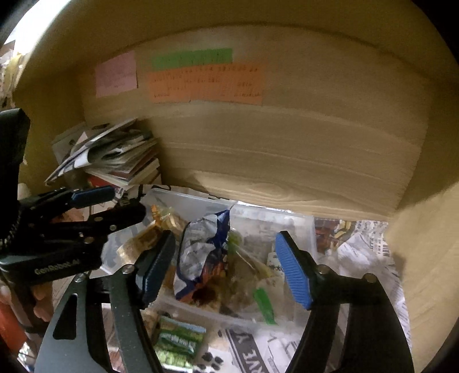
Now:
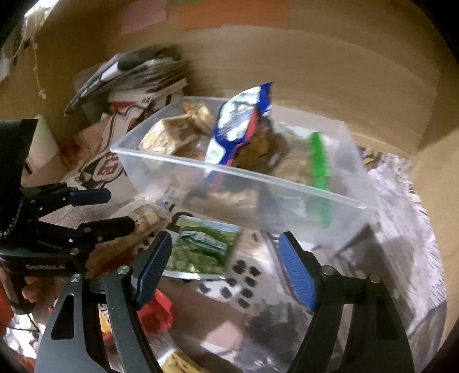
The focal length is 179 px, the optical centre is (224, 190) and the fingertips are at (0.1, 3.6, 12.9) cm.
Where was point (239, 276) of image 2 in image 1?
[207, 363]
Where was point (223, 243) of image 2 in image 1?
[193, 342]
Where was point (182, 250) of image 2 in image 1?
[161, 349]
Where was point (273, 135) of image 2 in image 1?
[232, 259]
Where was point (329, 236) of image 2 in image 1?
[282, 334]
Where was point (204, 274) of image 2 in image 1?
[178, 367]
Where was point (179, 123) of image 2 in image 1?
[149, 237]
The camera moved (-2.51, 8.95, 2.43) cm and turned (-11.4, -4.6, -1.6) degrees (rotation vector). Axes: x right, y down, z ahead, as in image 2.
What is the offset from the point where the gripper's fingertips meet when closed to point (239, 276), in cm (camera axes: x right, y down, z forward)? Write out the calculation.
In image 1: (207, 363)
Lens distortion: too large to triangulate
Depth by eye ≈ 13.7 cm
Right of the camera ≈ 1.3 cm
Down from the camera ≈ 7.2 cm
From the fingertips = (right, down, depth) − fingertips = (1.3, 7.2, 13.7) − (0.1, 3.6, 12.9) = (1.2, 3.6, 0.8) cm
Between the fingers? no
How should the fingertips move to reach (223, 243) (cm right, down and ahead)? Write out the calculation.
In image 1: (193, 342)
Lens distortion: too large to triangulate
Depth by eye ≈ 14.9 cm
Right of the camera = (x − centre x) × depth / focal length = (223 − 224) × 14.9 / 179 = -0.1 cm
Down from the camera = (y − centre y) × depth / focal length = (243 − 190) × 14.9 / 179 = 4.4 cm
From the fingertips = (right, down, depth) − fingertips = (-0.1, 4.4, 14.9) − (0.1, 3.6, 12.9) = (-0.2, 0.8, 2.0) cm
Between the fingers? no
